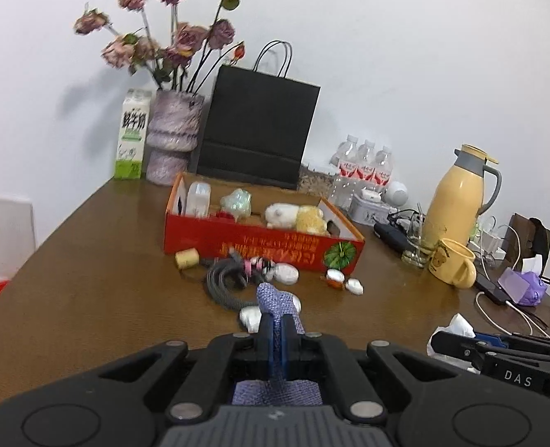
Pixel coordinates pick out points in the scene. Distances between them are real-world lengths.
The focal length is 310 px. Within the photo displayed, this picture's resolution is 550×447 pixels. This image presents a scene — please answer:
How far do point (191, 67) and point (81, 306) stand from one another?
25.08 inches

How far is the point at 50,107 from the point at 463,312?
1196 mm

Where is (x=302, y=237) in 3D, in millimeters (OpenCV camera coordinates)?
(42, 22, 482)

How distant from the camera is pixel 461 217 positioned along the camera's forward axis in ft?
2.21

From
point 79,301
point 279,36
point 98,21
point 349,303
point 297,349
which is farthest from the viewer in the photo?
point 279,36

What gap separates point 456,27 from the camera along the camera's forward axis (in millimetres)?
751

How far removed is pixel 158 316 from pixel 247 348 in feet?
0.88

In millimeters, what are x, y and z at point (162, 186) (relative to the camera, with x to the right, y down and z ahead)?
(-282, -97, 737)

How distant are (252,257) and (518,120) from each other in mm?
1220

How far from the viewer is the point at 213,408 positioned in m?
0.06

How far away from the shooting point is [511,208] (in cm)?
107.7

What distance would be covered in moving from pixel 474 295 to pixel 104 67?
3.694 ft

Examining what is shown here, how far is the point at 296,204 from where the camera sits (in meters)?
0.70

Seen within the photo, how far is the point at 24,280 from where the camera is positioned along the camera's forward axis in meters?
0.30

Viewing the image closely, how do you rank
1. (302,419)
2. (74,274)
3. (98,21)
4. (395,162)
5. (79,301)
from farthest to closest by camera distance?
1. (395,162)
2. (98,21)
3. (74,274)
4. (79,301)
5. (302,419)

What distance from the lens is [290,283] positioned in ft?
1.51

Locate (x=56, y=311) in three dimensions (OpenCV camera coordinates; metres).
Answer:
(-0.253, 0.096, 0.278)

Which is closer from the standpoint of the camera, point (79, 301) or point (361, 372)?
point (361, 372)

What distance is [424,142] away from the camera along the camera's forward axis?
2.984ft

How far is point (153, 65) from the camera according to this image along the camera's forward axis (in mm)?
629

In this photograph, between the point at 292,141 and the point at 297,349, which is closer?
the point at 297,349

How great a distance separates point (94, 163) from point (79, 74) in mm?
282

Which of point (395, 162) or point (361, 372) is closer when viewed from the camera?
point (361, 372)
